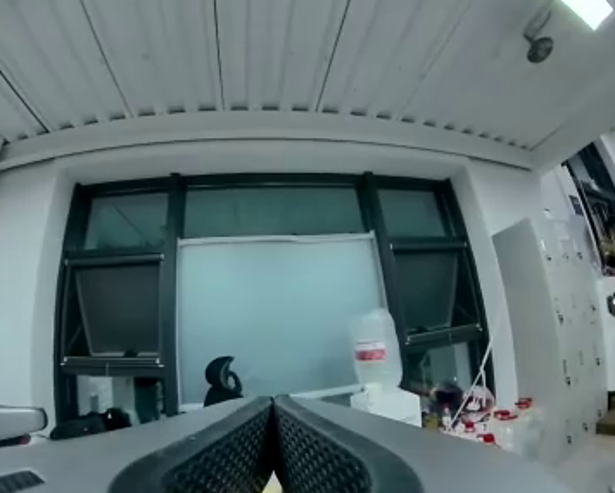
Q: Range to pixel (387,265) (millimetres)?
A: Looks like 2022 mm.
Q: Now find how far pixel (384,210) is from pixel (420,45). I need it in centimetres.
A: I get 136.7 cm.
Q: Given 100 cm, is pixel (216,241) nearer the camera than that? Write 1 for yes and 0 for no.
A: 0
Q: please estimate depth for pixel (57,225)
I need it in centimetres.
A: 149.5 cm from the camera.
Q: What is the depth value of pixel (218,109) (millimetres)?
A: Around 1782 mm.
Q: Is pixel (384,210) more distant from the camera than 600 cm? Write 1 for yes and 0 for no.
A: 0
